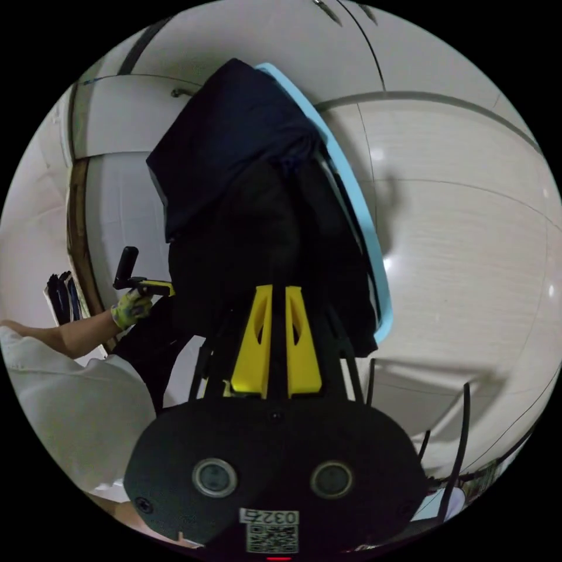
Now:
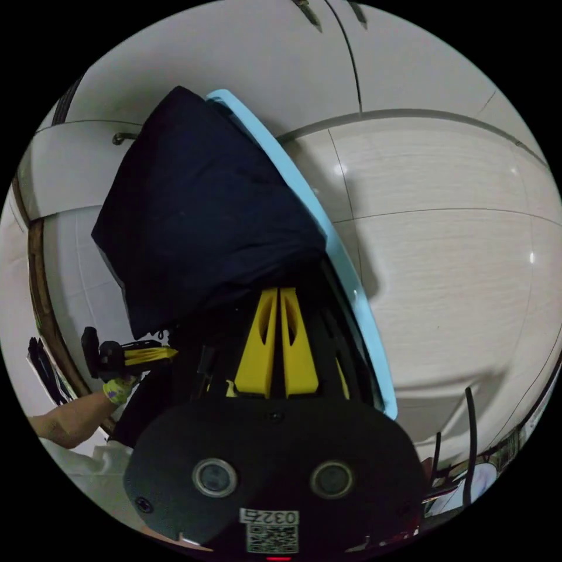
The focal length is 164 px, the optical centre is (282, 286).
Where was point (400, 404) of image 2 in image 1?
[397, 382]
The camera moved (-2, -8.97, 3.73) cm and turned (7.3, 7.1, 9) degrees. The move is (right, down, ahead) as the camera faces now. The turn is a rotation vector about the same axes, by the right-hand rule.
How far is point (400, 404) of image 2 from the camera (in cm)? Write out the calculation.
Match in image 1: (397, 382)
Lens distortion: too large to triangulate
Estimated depth ≈ 39.0 cm
